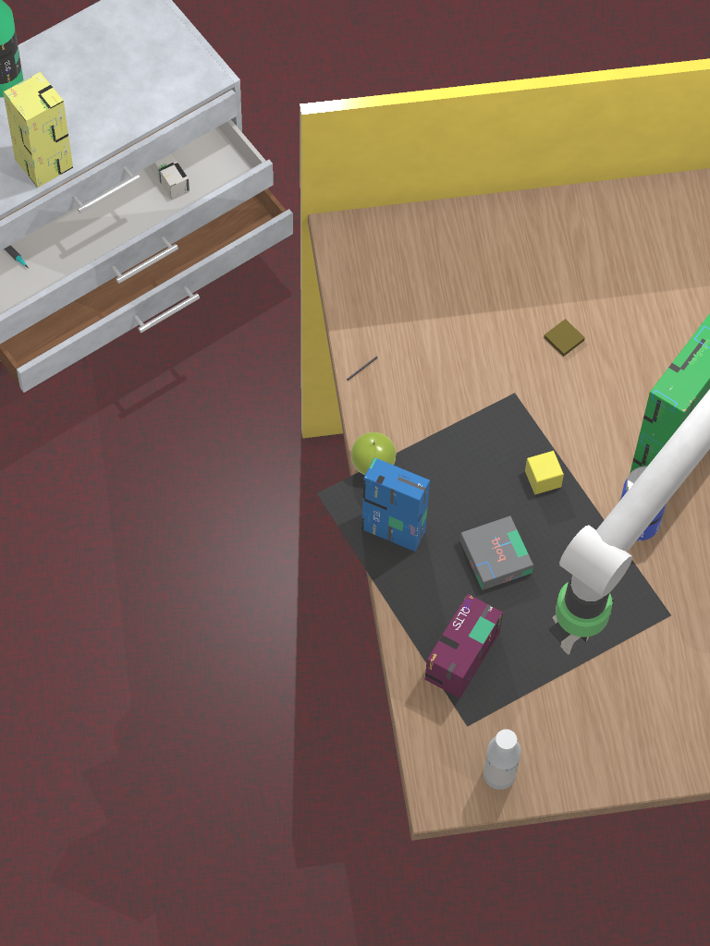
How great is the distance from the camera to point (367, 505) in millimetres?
3712

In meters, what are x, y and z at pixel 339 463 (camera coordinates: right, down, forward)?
(-0.029, -0.018, 4.706)

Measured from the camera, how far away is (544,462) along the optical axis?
3800mm

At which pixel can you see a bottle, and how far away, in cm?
[502,760], 350.7 cm

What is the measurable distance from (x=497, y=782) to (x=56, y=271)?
1.49 meters

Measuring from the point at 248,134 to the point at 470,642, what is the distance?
1758 millimetres

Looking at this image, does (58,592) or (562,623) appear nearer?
(562,623)

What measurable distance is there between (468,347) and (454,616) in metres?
0.51

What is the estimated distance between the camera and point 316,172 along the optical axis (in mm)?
3956

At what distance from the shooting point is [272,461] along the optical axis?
4.71 meters

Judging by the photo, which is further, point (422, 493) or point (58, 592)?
point (58, 592)

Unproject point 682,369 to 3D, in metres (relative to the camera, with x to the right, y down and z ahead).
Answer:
(0.474, -0.149, 3.588)

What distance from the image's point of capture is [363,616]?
455.7cm

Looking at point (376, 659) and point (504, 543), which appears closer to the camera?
point (504, 543)

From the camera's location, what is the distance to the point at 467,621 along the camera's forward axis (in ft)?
11.93

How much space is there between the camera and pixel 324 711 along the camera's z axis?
14.659ft

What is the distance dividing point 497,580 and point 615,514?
0.63 metres

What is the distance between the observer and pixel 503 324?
3966 millimetres
